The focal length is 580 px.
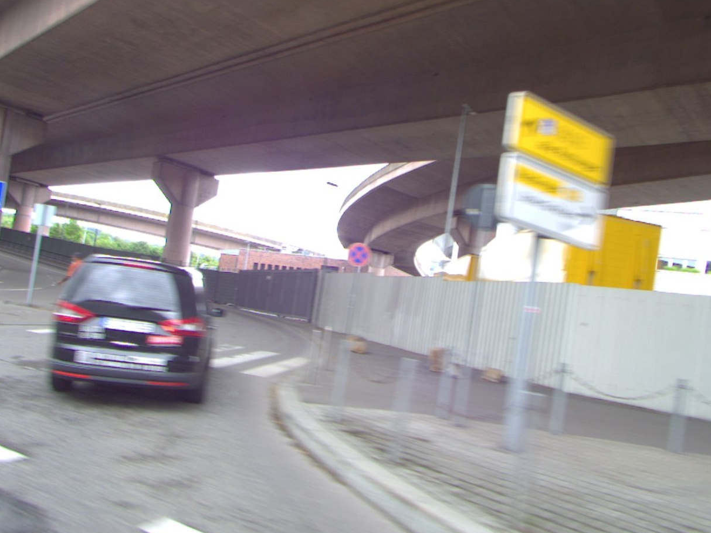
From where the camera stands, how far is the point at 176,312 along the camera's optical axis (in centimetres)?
658

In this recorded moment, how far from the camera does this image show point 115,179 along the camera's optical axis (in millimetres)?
60591

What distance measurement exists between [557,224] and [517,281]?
953 cm

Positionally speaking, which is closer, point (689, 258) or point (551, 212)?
point (551, 212)

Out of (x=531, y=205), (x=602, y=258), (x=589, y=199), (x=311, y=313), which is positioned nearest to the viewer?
(x=531, y=205)

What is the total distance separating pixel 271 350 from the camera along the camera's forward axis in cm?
1503

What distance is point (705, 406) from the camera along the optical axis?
11790mm

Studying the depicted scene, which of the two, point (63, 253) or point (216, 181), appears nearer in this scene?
point (216, 181)

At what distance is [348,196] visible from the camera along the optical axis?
64457mm

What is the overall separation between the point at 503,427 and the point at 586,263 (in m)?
9.01

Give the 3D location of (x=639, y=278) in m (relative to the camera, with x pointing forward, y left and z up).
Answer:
(15.13, -7.45, -0.32)

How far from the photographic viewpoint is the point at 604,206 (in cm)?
672

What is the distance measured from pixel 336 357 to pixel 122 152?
42.3m

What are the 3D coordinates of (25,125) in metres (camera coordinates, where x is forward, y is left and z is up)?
(38.87, 21.57, 8.78)

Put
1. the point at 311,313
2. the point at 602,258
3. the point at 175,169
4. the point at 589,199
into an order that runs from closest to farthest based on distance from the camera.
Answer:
1. the point at 589,199
2. the point at 602,258
3. the point at 311,313
4. the point at 175,169

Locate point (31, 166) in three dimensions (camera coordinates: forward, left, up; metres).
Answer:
(67.83, 37.13, 10.88)

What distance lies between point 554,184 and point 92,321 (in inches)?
205

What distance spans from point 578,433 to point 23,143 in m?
40.9

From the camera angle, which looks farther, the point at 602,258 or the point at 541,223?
the point at 602,258

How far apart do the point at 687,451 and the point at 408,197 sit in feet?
155

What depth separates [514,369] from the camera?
15.1 meters

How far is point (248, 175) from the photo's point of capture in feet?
153

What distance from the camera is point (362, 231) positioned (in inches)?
2989
